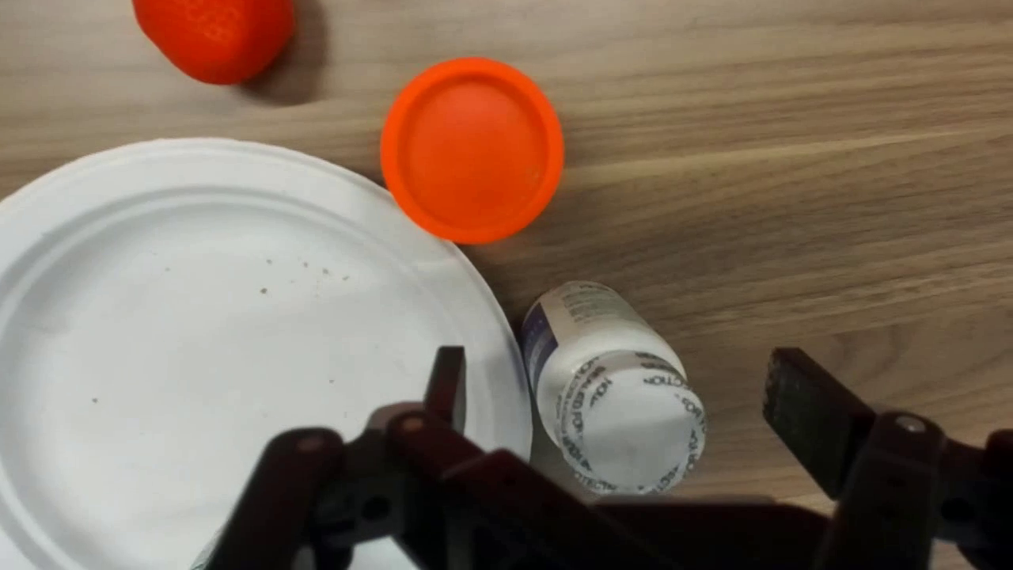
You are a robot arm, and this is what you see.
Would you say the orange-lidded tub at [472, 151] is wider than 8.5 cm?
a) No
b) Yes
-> a)
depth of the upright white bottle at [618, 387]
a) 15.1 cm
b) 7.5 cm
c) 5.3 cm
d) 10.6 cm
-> a)
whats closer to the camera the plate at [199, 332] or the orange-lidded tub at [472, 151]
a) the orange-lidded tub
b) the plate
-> a)
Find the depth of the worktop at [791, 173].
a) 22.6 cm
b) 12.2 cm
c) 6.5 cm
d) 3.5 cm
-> a)
